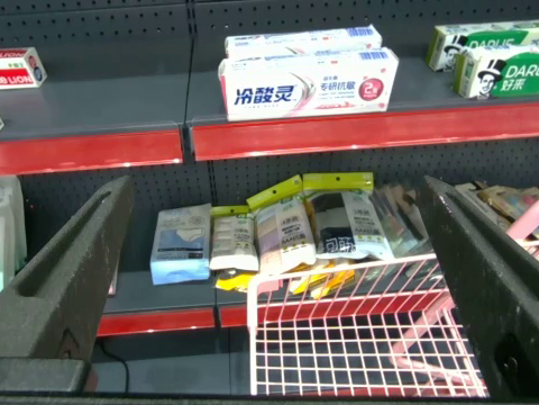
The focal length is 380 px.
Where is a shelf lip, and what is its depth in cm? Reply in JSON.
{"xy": [523, 119], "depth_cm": 45.2}
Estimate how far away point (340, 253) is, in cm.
69.6
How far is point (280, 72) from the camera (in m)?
0.394
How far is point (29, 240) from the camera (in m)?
0.878
